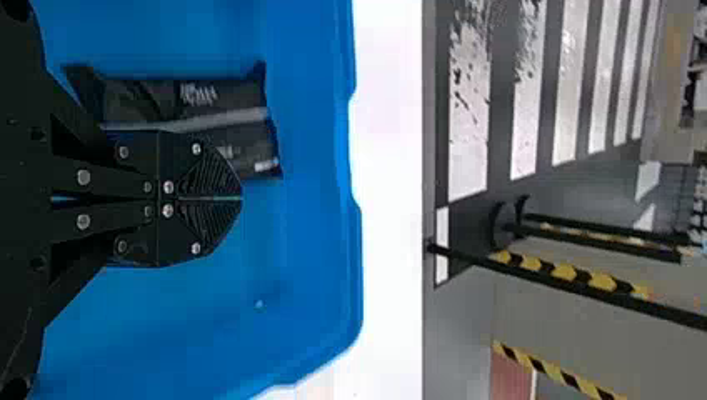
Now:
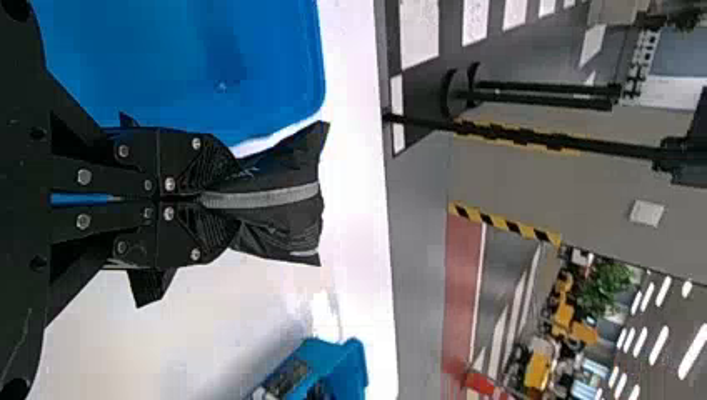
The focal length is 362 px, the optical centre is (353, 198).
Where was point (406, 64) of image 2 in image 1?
[452, 196]
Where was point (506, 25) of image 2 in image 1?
[555, 161]
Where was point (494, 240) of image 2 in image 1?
[547, 391]
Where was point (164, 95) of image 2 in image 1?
[195, 320]
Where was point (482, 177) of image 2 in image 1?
[532, 317]
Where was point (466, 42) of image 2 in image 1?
[514, 177]
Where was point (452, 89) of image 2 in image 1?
[499, 221]
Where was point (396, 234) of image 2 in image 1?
[432, 372]
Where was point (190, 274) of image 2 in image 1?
out of view
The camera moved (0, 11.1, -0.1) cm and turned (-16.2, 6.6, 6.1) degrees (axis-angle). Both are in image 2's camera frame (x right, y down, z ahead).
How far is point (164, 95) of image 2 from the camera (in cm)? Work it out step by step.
Match in image 1: (195, 320)
Lens distortion: small
Without the rotation = (195, 320) rotated by (16.2, -6.6, -6.1) degrees = (163, 235)
Disparity in y = 235 − 95 = 140 px
Pixels from centre = 235 − 198 = 37 px
Depth = (focal length × move down − pixels from centre × move ahead) / disparity = (362 × 11.1 − 37 × (-0.1)) / 140 = (4018.2 − (-3.7)) / 140 = 4021.9 / 140 = 28.7 cm
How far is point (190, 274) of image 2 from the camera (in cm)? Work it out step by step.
Match in image 1: out of view, so can't triangulate
Depth by eye ≈ 34.4 cm
